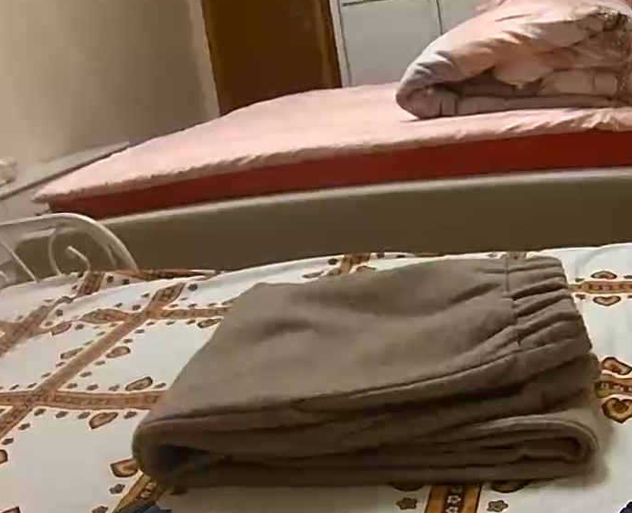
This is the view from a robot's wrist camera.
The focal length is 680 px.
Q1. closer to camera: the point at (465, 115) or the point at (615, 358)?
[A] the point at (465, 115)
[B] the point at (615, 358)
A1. [B] the point at (615, 358)

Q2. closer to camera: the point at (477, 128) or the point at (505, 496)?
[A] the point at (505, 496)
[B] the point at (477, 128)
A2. [A] the point at (505, 496)

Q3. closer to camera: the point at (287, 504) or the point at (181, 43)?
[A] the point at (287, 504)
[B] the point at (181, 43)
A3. [A] the point at (287, 504)

